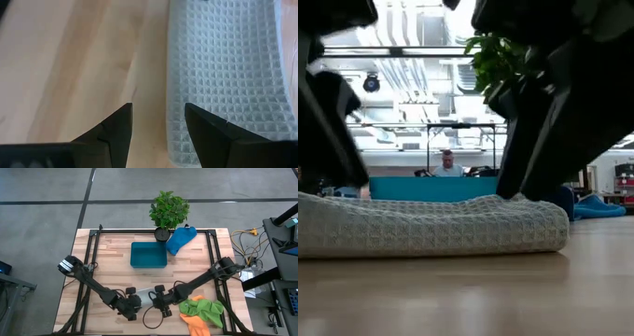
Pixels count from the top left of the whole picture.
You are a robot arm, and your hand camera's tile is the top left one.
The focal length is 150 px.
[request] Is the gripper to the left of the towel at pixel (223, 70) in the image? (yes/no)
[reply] yes
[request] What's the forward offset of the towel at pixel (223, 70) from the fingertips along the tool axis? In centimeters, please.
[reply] 5 centimeters forward.
